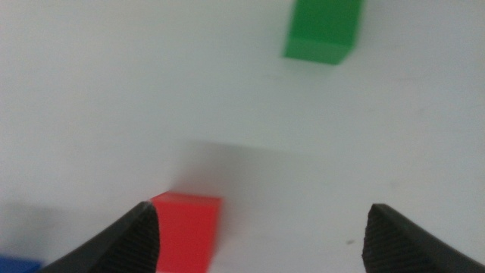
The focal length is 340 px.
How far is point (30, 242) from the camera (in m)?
0.304
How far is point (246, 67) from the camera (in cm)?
30.7
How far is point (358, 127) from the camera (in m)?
0.299
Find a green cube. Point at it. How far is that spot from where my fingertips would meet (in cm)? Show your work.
Where the fingertips would meet: pixel (261, 227), depth ≈ 11.9 cm
Green cube: pixel (320, 42), depth ≈ 24.8 cm
Forward = object depth - fingertip depth = 24.8 - 11.9 = 12.9 cm
Right of the fingertips ≈ 5.0 cm
Down from the fingertips ≈ -9.9 cm
Straight-line distance = √(forward² + right² + down²) = √(12.9² + 5.0² + (-9.9)²) = 17.0 cm
